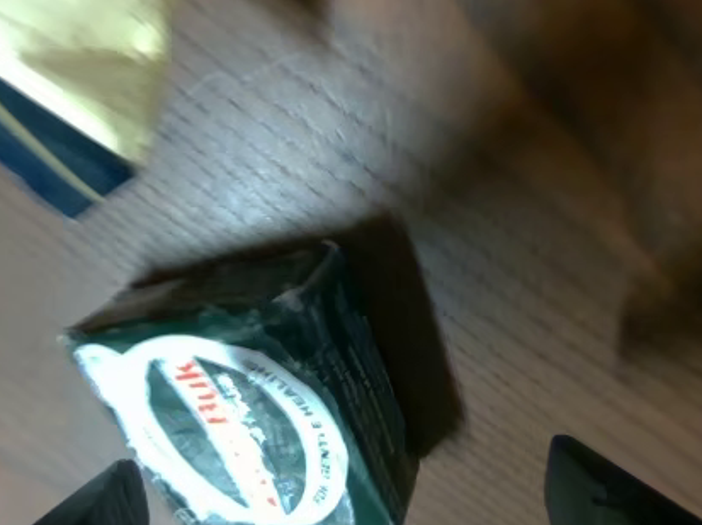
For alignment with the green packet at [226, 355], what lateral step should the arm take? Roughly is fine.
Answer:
Left: 0.02 m.
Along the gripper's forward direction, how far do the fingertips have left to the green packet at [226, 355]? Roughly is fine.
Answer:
0.02 m.
